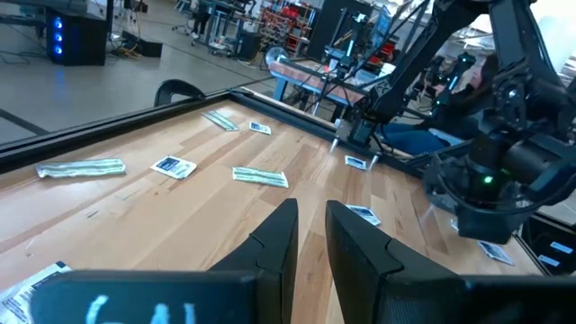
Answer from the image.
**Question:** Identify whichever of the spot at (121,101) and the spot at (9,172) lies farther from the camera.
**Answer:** Looks like the spot at (121,101).

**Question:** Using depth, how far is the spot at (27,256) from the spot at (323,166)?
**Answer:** About 469mm apart.

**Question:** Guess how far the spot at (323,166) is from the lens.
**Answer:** I'd estimate 604mm.

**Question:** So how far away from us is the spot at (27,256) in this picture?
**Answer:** Roughly 239mm.

